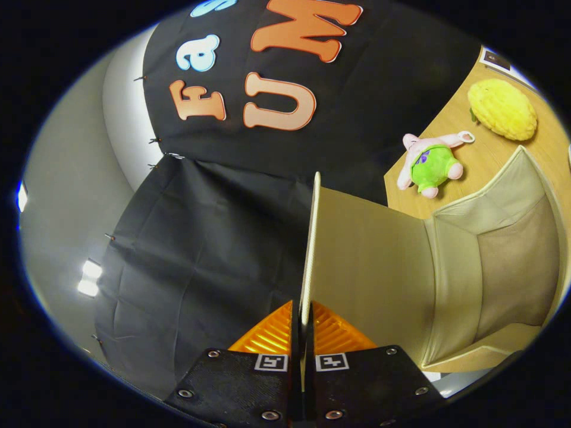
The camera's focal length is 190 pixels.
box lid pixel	(369, 261)
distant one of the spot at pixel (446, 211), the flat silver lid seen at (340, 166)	Not in frame.
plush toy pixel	(431, 164)
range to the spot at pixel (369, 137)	682mm.
